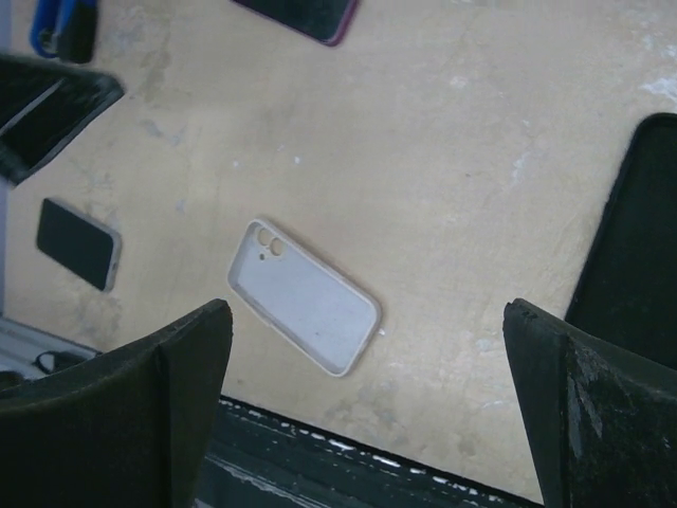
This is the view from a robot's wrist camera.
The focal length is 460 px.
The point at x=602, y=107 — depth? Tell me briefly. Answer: Around 28.3 cm.
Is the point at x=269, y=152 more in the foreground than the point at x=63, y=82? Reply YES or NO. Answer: NO
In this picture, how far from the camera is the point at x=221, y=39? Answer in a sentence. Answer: It's roughly 44.8 cm from the lens.
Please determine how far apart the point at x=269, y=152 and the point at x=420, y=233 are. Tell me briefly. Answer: Around 16.3 cm.
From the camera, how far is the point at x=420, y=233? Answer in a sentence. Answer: The point at x=420, y=233 sits about 34.9 cm away.
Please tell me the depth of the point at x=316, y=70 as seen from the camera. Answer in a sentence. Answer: It's roughly 39.3 cm from the lens.
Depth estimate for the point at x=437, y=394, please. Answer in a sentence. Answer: It's roughly 34.5 cm from the lens.
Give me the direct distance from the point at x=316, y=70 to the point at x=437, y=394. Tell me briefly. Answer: roughly 28.3 cm
